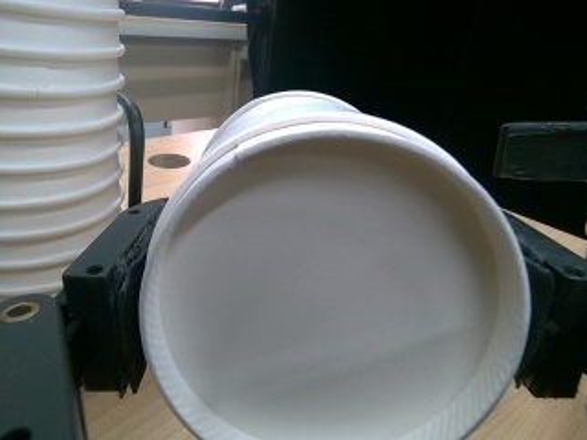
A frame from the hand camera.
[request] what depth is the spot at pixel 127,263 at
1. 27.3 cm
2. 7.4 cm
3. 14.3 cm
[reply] 2. 7.4 cm
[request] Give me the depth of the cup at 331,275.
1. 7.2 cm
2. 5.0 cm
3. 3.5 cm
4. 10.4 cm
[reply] 1. 7.2 cm
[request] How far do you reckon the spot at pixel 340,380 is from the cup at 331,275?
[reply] 2.1 cm
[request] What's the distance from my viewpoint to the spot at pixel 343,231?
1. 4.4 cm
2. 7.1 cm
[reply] 2. 7.1 cm
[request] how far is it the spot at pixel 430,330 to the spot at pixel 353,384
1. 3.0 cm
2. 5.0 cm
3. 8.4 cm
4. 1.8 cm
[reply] 4. 1.8 cm
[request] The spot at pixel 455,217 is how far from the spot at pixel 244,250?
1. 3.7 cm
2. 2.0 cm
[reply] 1. 3.7 cm
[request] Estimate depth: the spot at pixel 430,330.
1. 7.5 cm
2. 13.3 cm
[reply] 1. 7.5 cm
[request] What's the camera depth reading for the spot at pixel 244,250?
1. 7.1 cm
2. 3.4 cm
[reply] 1. 7.1 cm
